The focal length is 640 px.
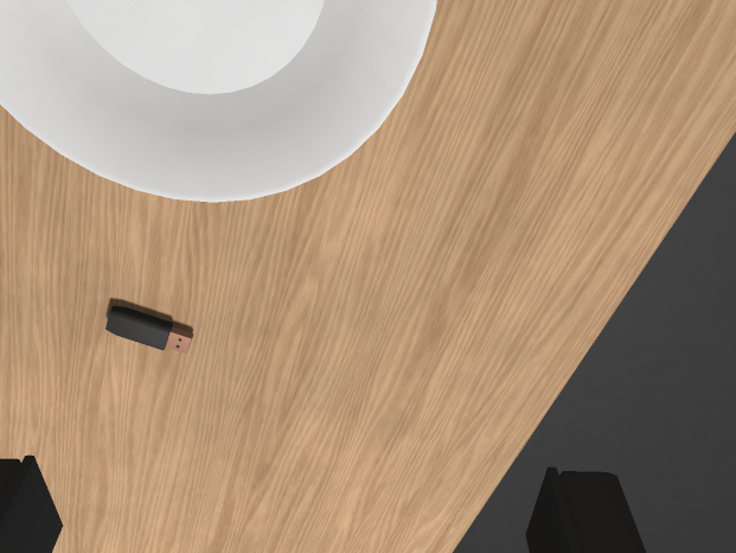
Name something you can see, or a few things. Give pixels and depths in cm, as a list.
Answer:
- plug [147,329]: 33.9 cm

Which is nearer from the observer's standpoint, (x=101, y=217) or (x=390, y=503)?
(x=101, y=217)

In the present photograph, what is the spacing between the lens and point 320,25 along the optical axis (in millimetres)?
252

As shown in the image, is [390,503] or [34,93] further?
[390,503]

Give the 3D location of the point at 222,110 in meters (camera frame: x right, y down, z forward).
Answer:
(-0.062, -0.070, 0.271)

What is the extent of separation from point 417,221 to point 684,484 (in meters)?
1.826

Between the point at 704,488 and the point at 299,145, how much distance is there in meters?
1.929

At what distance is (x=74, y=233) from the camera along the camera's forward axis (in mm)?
317

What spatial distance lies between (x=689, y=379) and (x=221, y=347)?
1.511 m

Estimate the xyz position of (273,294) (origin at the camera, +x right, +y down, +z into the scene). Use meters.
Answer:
(-0.050, 0.010, 0.334)

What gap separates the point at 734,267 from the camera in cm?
138.5

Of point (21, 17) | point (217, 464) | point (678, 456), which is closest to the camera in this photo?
point (21, 17)

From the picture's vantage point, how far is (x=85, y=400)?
383 mm

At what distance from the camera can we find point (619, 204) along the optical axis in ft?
0.973

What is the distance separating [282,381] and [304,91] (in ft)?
0.570

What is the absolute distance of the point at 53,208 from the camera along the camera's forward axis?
30.9cm

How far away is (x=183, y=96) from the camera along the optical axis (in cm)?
27.1

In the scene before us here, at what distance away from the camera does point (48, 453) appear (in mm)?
412
